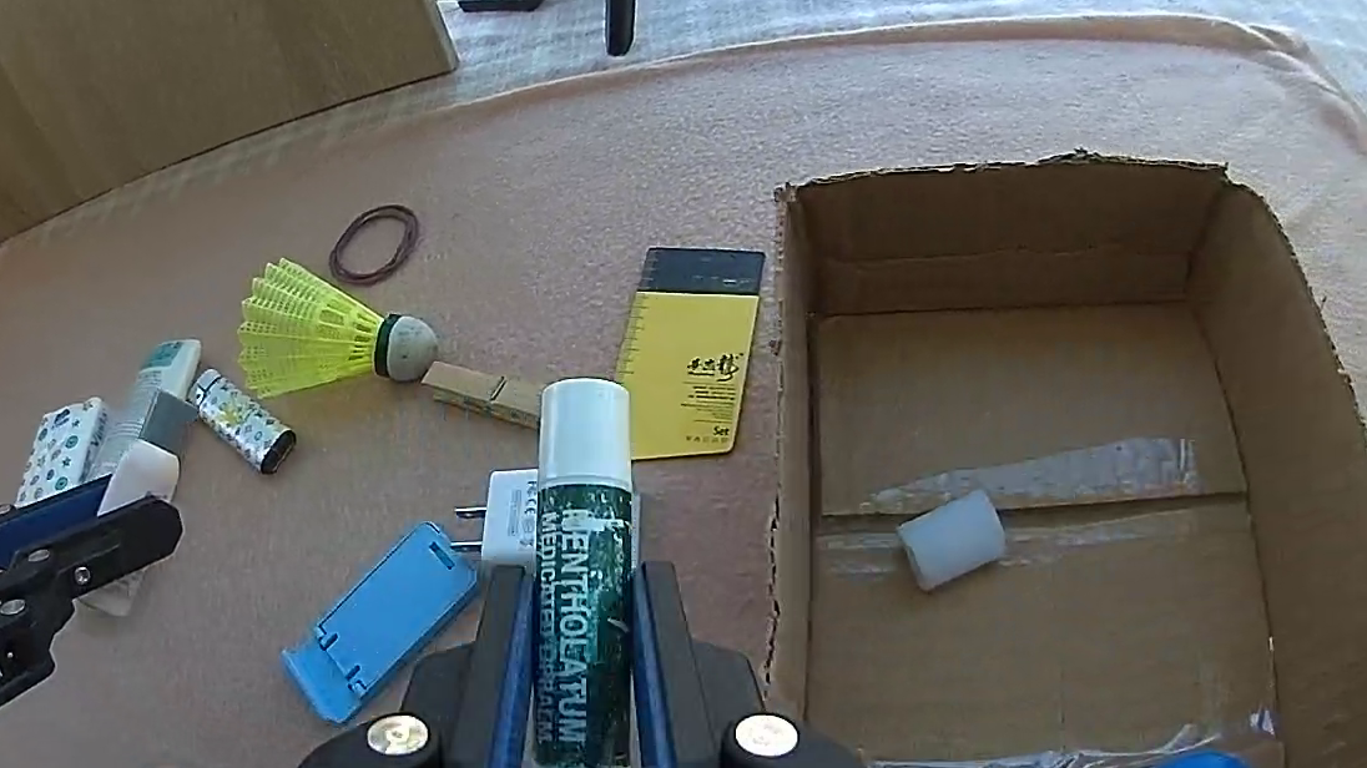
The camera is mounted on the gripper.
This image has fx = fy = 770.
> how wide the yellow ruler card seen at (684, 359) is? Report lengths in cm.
approximately 4.9 centimetres
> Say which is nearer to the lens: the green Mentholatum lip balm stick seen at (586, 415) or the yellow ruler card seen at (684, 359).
the green Mentholatum lip balm stick
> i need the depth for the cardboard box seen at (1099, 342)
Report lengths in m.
approximately 0.227 metres
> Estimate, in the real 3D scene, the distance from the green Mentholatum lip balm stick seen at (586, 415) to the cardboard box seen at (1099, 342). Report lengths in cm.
approximately 20.8 centimetres
